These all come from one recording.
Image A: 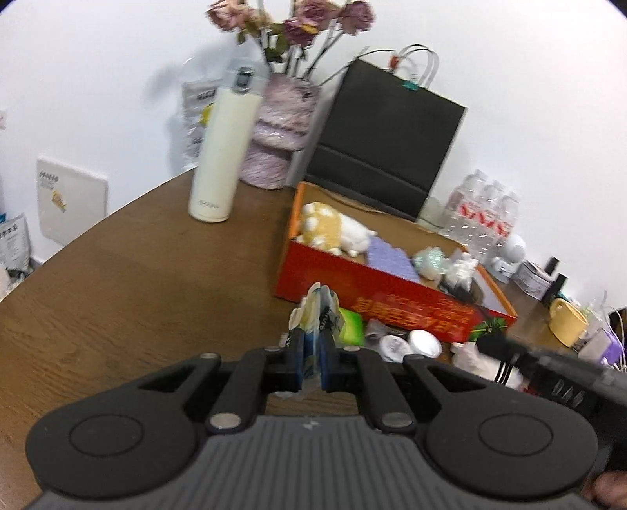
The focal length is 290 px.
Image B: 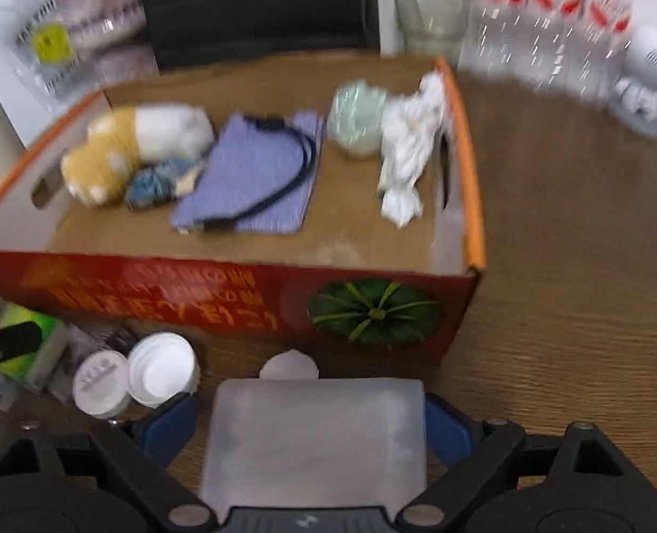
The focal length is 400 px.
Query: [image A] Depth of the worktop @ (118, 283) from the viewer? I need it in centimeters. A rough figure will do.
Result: 24 cm
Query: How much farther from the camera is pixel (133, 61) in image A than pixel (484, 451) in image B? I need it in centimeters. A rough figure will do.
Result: 46 cm
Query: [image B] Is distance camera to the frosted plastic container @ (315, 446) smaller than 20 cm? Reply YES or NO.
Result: YES
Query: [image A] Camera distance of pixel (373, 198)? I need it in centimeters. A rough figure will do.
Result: 58 cm
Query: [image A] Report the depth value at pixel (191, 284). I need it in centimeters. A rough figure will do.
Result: 28 cm
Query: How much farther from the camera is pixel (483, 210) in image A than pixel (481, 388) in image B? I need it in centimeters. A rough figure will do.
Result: 44 cm
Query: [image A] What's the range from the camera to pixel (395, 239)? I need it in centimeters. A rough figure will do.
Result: 51 cm
